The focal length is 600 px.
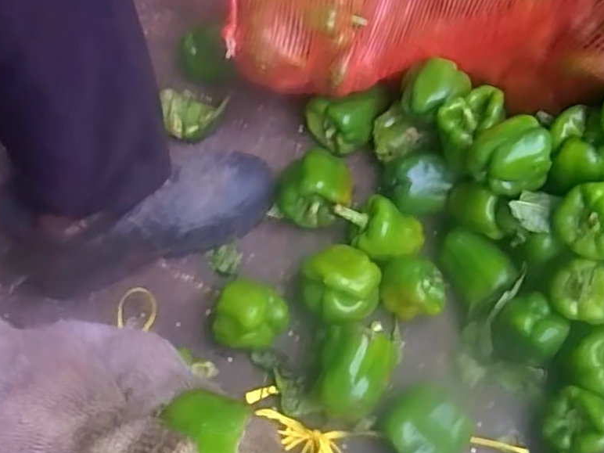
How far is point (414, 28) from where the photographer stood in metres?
0.67

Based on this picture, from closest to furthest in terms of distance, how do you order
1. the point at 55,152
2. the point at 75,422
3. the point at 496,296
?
1. the point at 75,422
2. the point at 55,152
3. the point at 496,296

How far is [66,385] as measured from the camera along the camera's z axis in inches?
7.79

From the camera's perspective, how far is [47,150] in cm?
52.4

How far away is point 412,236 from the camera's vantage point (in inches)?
25.01

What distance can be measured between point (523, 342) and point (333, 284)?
0.648ft

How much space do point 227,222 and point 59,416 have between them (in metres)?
0.49

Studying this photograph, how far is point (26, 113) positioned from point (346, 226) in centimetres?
34.5

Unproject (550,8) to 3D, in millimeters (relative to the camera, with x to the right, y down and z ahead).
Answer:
(248, -217, 576)

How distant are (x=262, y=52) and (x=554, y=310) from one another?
40.3 centimetres

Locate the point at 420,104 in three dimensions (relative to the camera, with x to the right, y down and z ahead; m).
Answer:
(0.133, -0.136, 0.657)

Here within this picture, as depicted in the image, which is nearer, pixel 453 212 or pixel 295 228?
pixel 453 212

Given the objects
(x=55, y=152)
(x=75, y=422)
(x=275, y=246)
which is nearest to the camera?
(x=75, y=422)

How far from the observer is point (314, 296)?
61.7 cm

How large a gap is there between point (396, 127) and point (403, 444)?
1.211ft

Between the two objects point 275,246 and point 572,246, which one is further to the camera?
point 275,246

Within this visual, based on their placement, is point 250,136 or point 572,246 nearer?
point 572,246

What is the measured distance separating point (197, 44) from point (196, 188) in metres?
0.25

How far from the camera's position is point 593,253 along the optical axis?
53.1cm

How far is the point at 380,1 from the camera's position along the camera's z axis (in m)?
0.67

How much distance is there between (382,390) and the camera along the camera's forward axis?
1.855 ft

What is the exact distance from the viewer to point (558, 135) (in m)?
0.55

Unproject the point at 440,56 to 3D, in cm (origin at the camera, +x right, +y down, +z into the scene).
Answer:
(16.0, -19.5, 67.5)
